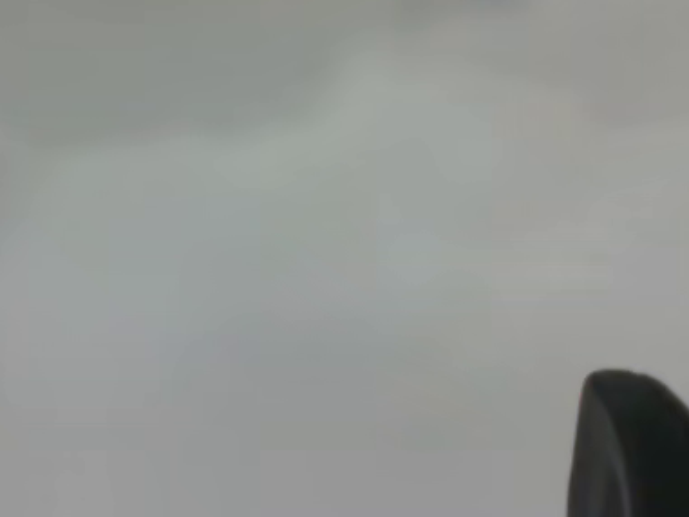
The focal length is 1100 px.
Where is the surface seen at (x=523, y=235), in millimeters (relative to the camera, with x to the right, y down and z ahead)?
(43, -6, 268)

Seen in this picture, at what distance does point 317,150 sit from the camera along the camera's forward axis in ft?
0.786

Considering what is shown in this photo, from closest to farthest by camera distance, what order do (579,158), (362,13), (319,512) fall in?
(362,13) → (579,158) → (319,512)

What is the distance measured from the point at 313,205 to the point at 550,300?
0.071m

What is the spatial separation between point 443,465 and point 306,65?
0.123 meters

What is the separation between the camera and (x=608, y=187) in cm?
26.9

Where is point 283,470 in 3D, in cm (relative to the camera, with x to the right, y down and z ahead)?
(-1.6, 5.4, 28.2)

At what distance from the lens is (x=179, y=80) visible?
0.727ft

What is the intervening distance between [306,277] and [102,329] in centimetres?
4.8

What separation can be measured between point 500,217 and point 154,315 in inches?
3.30

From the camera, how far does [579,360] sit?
29.5 centimetres

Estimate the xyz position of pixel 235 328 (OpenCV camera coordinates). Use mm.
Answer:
(-25, 16, 256)

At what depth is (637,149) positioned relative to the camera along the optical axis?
10.47 inches

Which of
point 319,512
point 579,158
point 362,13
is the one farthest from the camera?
point 319,512

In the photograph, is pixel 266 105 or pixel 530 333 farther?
pixel 530 333

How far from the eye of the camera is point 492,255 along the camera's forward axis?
0.269 meters

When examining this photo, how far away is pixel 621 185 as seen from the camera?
0.270m

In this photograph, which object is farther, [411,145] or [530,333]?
[530,333]

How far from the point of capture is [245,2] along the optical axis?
0.714ft

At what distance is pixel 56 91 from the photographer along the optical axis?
21.5cm

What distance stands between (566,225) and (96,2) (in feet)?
0.411

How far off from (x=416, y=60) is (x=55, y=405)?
112 mm

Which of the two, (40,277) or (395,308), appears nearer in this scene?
(40,277)
